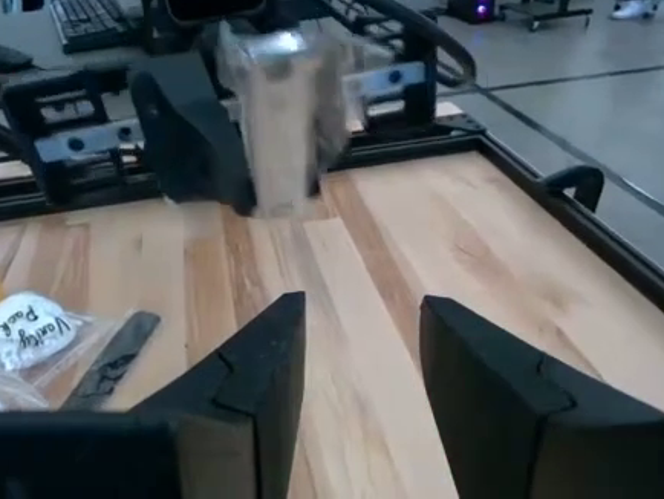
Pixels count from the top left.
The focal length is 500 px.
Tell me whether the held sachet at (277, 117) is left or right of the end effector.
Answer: left
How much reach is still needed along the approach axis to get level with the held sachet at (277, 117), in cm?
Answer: around 1.4 cm
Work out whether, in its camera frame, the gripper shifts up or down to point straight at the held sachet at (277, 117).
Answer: up
